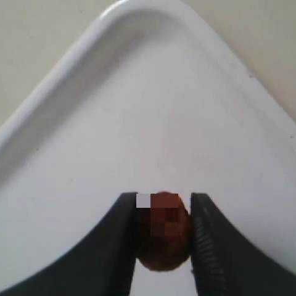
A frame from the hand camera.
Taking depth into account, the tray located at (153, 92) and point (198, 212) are 7.0 cm apart.
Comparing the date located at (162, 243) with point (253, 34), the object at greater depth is point (253, 34).
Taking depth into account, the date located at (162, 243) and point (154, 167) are 5.9 cm apart.
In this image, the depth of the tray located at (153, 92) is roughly 14.8 cm.
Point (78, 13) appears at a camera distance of 14.3 cm.
